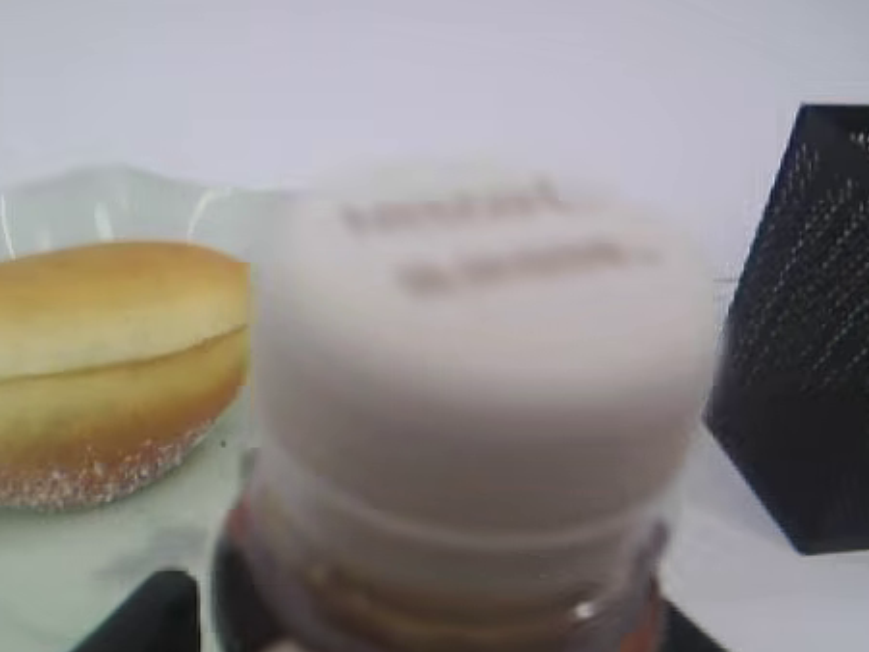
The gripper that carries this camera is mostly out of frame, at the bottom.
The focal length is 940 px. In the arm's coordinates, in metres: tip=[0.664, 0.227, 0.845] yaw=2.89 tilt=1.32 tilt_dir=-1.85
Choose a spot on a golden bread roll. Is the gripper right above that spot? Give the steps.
Golden bread roll: at (29, 367)
Going straight down, the gripper lands: below the picture
Offset right in the picture: about -0.083 m
Offset up in the picture: about 0.112 m
Picture right, in the arm's axes = (cos(yaw), sin(yaw)) = (cos(2.89), sin(2.89)) = (-0.969, 0.249)
Picture up, in the arm's axes = (-sin(yaw), cos(yaw)) = (-0.249, -0.969)
Move = offset right * picture right + offset up * picture up = -0.083 * (-0.969, 0.249) + 0.112 * (-0.249, -0.969) = (0.053, -0.129) m
New position = tip + move = (0.664, 0.227) + (0.053, -0.129) = (0.717, 0.098) m
Length of the move = sqrt(0.053^2 + (-0.129)^2) = 0.139 m
Lined up (within 0.02 m)? 0.139 >= 0.02, so no
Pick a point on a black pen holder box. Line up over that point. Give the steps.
Black pen holder box: at (866, 330)
Going straight down, the gripper lands: below the picture
Offset right in the picture: about 0.127 m
Offset up in the picture: about 0.132 m
Picture right, in the arm's axes = (cos(yaw), sin(yaw)) = (cos(2.89), sin(2.89)) = (-0.969, 0.249)
Picture up, in the arm's axes = (-sin(yaw), cos(yaw)) = (-0.249, -0.969)
Move = offset right * picture right + offset up * picture up = 0.127 * (-0.969, 0.249) + 0.132 * (-0.249, -0.969) = (-0.156, -0.096) m
New position = tip + move = (0.664, 0.227) + (-0.156, -0.096) = (0.508, 0.131) m
Length of the move = sqrt((-0.156)^2 + (-0.096)^2) = 0.183 m
Lined up before the move (within 0.02 m)? 0.183 >= 0.02, so no
